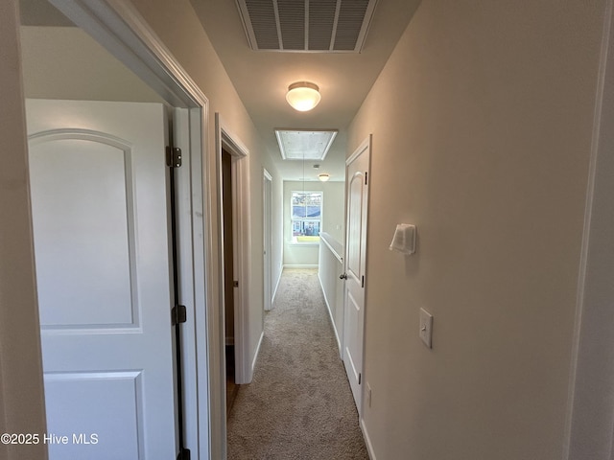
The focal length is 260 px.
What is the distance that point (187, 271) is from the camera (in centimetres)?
122

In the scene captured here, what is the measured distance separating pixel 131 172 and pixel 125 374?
0.93 meters

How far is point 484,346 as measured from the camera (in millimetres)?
667

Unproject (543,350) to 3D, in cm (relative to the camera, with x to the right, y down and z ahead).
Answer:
(46, 23, 50)

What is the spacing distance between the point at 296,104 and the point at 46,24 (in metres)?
1.19

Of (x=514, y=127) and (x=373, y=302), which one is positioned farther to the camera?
(x=373, y=302)

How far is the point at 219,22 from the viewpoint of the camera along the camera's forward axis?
3.81ft

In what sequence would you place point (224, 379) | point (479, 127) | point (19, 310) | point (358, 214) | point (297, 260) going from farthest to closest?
point (297, 260)
point (358, 214)
point (224, 379)
point (479, 127)
point (19, 310)

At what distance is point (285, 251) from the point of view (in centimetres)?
711

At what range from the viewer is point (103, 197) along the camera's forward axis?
3.73 feet

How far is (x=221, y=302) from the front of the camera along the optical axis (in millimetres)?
1505

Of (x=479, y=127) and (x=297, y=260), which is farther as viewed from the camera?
(x=297, y=260)

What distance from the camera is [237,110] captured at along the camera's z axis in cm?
189

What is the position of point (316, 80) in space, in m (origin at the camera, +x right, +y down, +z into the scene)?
(0.06, -0.98, 1.67)

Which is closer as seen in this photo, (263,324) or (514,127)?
(514,127)

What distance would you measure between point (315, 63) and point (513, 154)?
4.15 feet

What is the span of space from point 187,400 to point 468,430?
120cm

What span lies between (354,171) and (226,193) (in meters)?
1.48

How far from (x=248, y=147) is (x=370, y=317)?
1.77 meters

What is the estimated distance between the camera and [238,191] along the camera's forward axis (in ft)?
7.33

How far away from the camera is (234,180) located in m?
2.21

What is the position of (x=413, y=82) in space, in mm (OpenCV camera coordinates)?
(465, -640, 1110)

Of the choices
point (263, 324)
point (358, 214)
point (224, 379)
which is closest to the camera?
point (224, 379)
